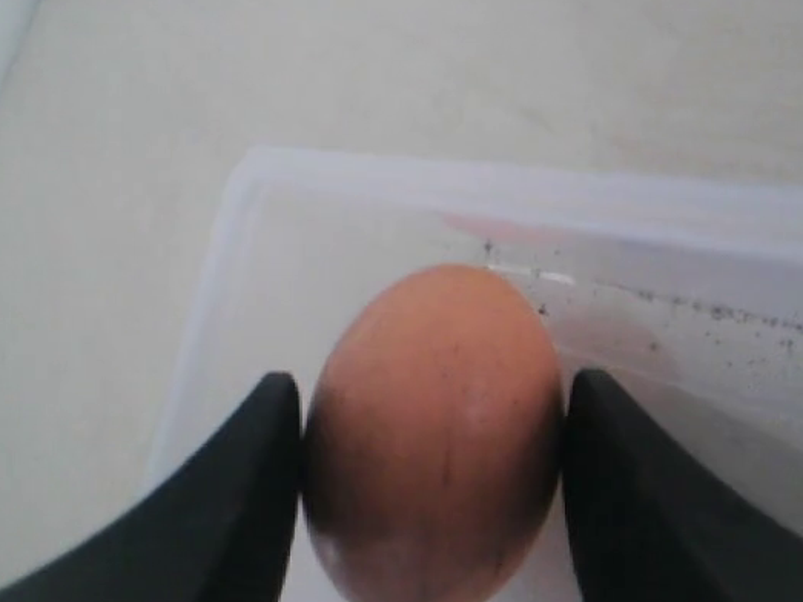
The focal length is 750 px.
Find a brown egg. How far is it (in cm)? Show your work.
Location: (435, 418)
Edge pixels: (306, 440), (556, 448)
Span in pixels = √((556 - 306)² + (448 - 440)²) = 250 px
Actual span ≈ 3.1 cm
Depth = focal length · actual span / span in pixels = 750 · 3.1 / 250 = 9.3 cm
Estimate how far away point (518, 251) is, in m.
0.164
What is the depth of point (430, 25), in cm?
20.6
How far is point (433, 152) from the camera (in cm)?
19.2
